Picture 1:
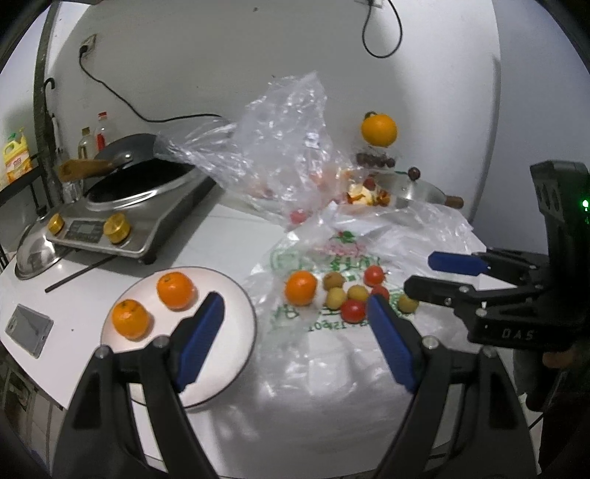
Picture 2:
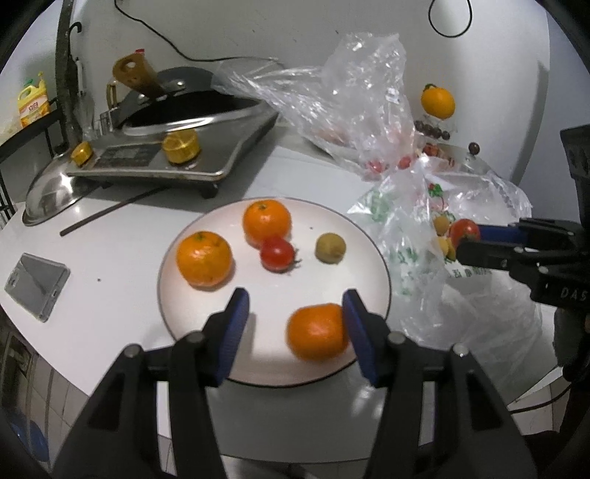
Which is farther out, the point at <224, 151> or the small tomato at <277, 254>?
point at <224, 151>
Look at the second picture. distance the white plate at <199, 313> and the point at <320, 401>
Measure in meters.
0.106
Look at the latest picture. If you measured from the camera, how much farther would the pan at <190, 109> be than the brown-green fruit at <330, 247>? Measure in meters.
0.106
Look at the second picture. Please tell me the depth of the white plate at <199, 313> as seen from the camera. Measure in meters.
0.150
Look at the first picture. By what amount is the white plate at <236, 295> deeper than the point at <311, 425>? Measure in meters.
0.095
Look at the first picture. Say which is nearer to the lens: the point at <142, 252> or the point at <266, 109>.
point at <142, 252>
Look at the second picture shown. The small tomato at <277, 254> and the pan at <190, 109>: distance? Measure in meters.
0.293
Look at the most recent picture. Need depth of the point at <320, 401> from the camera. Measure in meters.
0.118
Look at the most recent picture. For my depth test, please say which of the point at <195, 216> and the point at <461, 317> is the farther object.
point at <195, 216>
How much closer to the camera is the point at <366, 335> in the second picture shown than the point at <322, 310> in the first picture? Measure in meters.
0.171
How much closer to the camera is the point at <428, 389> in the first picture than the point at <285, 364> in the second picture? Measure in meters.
0.082
